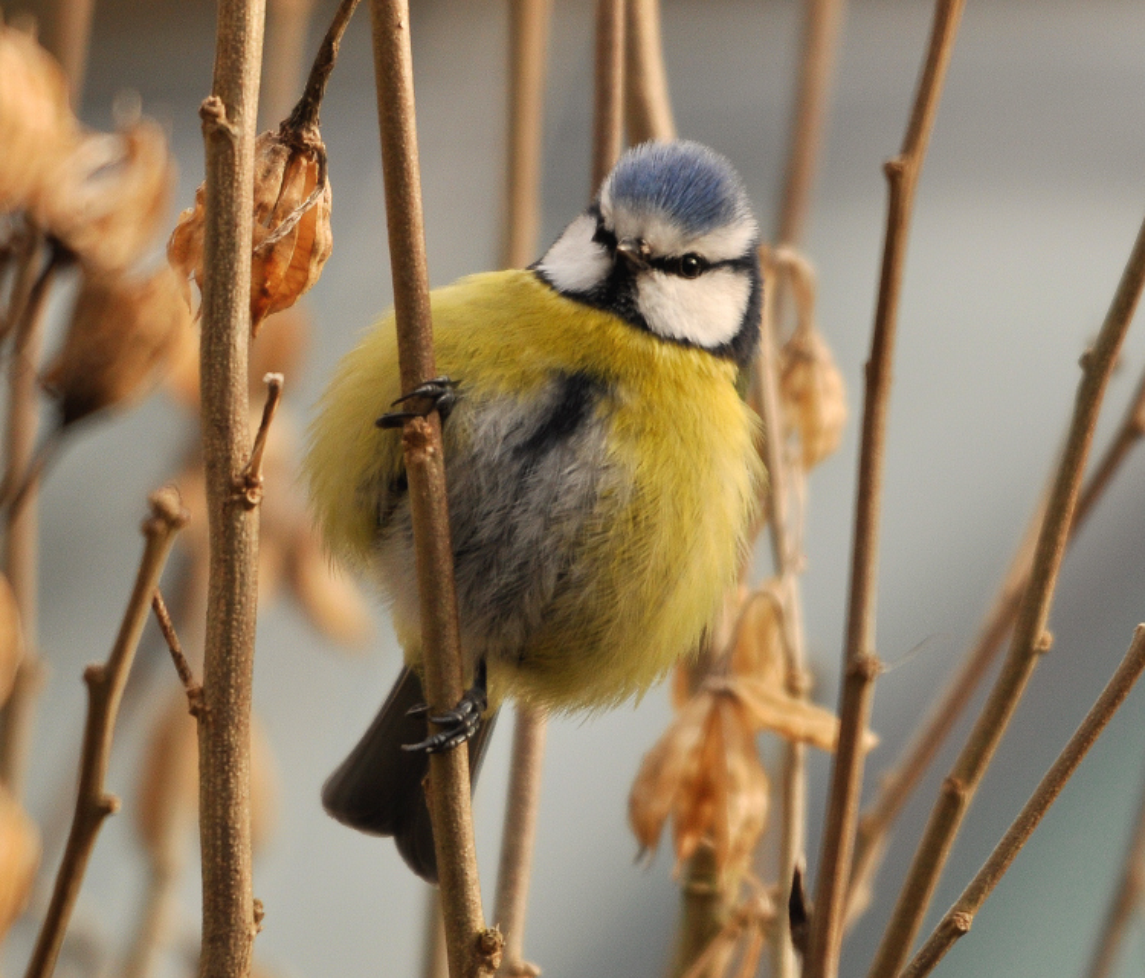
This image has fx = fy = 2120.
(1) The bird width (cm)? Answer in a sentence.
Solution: I'd estimate 6.3 centimetres.
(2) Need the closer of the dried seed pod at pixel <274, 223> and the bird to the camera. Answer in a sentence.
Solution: That would be the dried seed pod.
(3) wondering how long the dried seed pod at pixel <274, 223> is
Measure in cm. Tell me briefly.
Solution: Around 2.3 centimetres, longest side.
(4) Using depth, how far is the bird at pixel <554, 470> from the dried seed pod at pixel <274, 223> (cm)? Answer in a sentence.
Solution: The distance is about 7.1 centimetres.
